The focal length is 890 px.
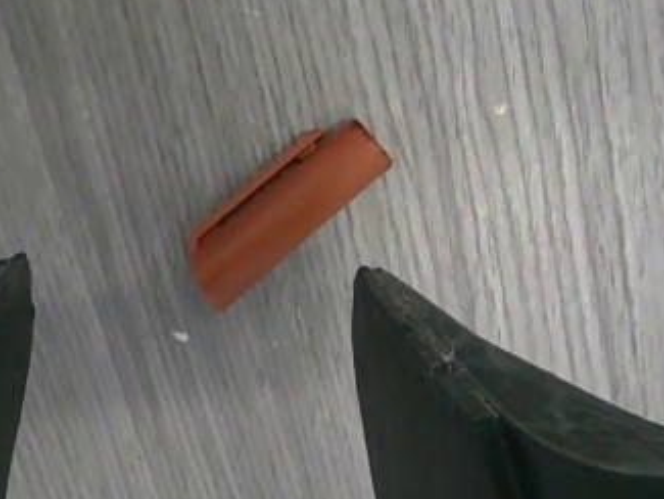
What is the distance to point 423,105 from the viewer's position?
16.4 cm

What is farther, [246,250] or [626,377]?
[626,377]

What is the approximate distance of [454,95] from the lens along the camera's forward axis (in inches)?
6.46

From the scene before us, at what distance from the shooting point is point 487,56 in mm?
162

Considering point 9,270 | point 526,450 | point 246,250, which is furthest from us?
point 246,250

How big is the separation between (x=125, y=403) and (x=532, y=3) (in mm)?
109

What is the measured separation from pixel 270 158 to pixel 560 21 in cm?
5.7

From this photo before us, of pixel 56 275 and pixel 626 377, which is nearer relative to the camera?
pixel 56 275

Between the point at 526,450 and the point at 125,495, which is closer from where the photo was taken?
the point at 526,450

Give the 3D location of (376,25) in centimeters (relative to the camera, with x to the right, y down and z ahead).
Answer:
(0.8, -4.0, 15.8)

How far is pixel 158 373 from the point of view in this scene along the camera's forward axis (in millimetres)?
177

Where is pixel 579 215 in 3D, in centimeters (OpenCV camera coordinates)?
(4.6, -0.7, 17.6)

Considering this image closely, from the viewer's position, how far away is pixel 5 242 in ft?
0.535

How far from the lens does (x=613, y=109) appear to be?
6.66 inches

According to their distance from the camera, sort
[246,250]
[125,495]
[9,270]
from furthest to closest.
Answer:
[125,495], [246,250], [9,270]

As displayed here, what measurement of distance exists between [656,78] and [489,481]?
0.110 metres

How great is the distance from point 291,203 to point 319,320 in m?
0.027

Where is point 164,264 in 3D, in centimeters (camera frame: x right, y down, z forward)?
(-3.3, 0.3, 16.9)

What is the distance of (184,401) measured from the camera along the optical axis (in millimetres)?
180

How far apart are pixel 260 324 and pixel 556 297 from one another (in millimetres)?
58

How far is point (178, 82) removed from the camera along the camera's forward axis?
157 millimetres

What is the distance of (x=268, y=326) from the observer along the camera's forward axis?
17.6cm

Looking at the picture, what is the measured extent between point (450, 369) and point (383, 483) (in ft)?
0.113
